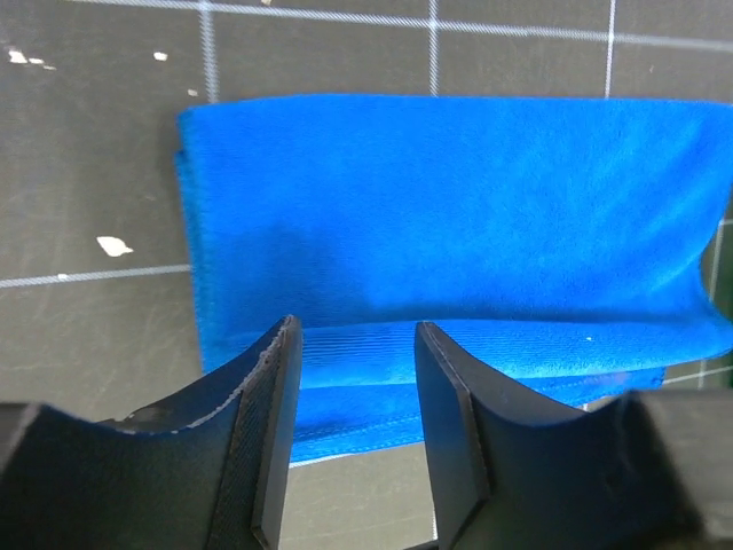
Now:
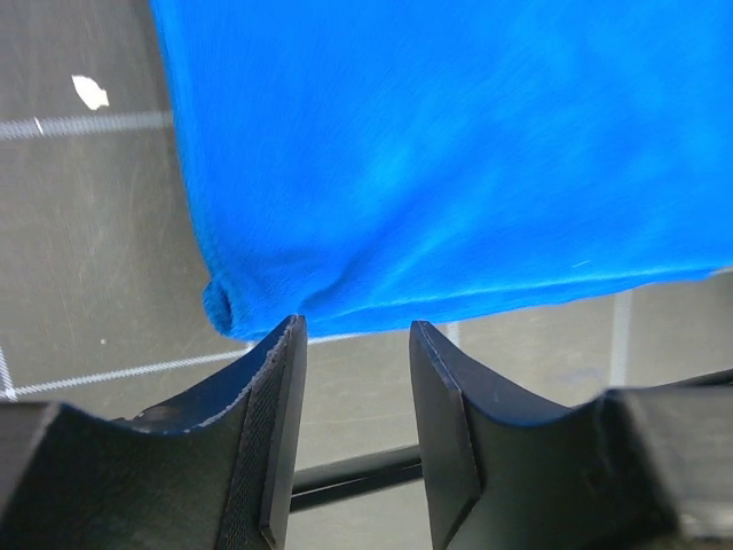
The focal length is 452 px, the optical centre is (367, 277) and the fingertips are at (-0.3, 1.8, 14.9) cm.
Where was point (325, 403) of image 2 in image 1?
[316, 518]
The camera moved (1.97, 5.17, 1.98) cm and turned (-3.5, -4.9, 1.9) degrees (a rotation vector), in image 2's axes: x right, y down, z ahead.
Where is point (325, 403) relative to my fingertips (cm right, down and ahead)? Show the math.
Same point in image 1: (316, 518)
Lens distortion: small
With the camera's turn undone = (316, 518) rotated by (3.5, 4.9, -1.9) degrees = (363, 483)
Shift in y = 483 - 403 = 80 px
Pixels from centre = 483 - 277 = 206 px
Depth = (focal length * move down - pixels from centre * move ahead) / shift = (452 * 5.17 - 206 * 1.98) / 80 = (2336.84 - 407.88) / 80 = 1928.96 / 80 = 24.1 cm
Right of the camera = (x - centre x) * depth / focal length = (325 - 367) * 24.1 / 452 = -2.2 cm
Down from the camera = (y - centre y) * depth / focal length = (403 - 277) * 24.1 / 452 = 6.7 cm
From the fingertips = (right, down, depth) - fingertips = (-2.2, 6.7, 24.1) - (-0.3, 1.8, 14.9) = (-1.9, 4.9, 9.2) cm
Would closing now pinch that exact spot? no
